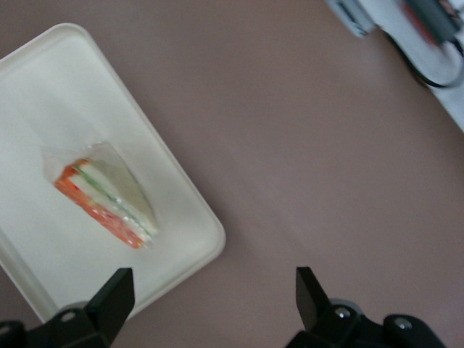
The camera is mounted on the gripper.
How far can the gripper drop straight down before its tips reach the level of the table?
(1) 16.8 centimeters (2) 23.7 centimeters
2
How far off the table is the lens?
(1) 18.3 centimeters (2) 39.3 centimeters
2
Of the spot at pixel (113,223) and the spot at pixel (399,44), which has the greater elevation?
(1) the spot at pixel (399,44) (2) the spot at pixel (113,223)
2
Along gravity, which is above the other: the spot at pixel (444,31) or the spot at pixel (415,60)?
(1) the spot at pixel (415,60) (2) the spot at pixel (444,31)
2
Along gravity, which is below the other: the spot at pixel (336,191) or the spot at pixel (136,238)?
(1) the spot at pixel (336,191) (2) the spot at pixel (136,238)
1
